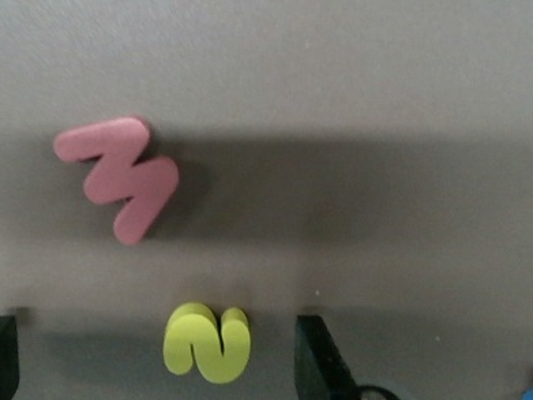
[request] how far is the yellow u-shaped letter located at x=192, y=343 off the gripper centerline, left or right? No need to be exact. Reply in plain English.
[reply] The arm's lateral step to align the jaws with the yellow u-shaped letter located at x=192, y=343 is 1 cm right.
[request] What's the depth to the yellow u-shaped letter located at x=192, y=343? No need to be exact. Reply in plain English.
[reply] In camera coordinates, the yellow u-shaped letter located at x=192, y=343 has a depth of 15 cm.
